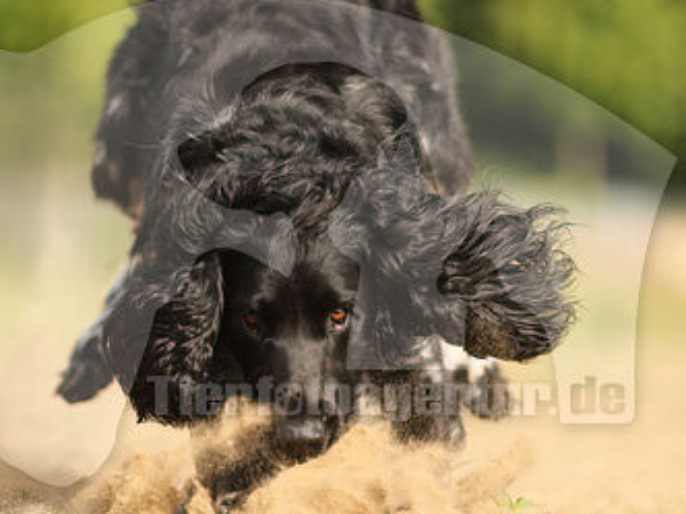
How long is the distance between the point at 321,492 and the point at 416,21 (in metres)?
2.36

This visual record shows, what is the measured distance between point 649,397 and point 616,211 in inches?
280

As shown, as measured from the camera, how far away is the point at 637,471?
5.89m

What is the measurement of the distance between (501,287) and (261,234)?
2.74ft

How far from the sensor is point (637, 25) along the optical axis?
17.7 m

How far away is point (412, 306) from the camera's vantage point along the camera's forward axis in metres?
4.51

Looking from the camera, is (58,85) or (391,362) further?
(58,85)

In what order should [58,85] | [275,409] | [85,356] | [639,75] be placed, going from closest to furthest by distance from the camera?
[275,409]
[85,356]
[58,85]
[639,75]

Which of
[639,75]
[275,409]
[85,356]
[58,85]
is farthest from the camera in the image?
[639,75]

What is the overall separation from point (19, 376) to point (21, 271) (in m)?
0.59

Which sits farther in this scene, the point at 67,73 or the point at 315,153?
the point at 67,73

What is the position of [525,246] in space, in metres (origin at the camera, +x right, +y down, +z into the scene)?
(0.60, -0.03, 4.60)

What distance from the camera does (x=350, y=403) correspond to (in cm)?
424

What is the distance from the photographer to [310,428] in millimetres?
4067

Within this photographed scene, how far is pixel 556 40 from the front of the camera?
17475mm

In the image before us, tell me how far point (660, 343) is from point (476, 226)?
30.1 ft

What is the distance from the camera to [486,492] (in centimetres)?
431

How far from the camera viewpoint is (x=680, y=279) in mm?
21576

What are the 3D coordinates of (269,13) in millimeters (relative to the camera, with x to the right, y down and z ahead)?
(-264, -877, 5019)

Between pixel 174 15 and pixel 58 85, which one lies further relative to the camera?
pixel 58 85

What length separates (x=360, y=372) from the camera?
4312mm

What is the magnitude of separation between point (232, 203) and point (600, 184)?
14.3m

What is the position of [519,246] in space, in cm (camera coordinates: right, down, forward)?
(58, -3, 460)
